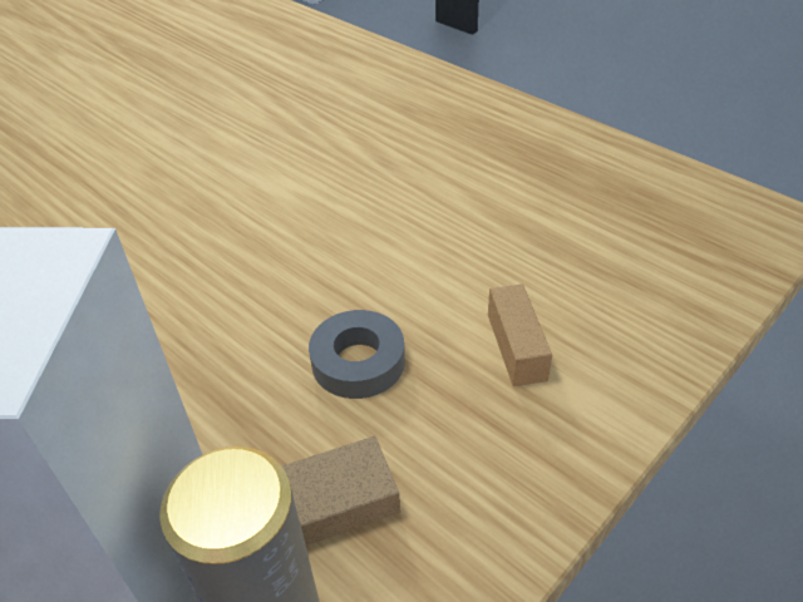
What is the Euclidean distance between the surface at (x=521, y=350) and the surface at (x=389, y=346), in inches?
about 3.5 in

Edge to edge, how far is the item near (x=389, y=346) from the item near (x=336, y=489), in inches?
about 1.9 in

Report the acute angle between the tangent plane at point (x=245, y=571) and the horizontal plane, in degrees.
about 90 deg

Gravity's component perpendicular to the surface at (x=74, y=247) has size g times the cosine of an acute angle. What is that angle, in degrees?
about 0 deg

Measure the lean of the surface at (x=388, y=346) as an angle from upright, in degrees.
about 90 deg

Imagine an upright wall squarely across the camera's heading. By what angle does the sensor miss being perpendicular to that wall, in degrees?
about 45 deg

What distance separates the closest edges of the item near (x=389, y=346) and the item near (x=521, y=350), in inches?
about 2.7 in

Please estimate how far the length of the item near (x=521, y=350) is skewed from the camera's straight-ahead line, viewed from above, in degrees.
about 8 deg

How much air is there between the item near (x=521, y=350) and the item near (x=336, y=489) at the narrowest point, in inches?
about 4.2 in

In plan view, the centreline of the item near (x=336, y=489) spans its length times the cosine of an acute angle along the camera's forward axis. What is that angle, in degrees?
about 71 deg

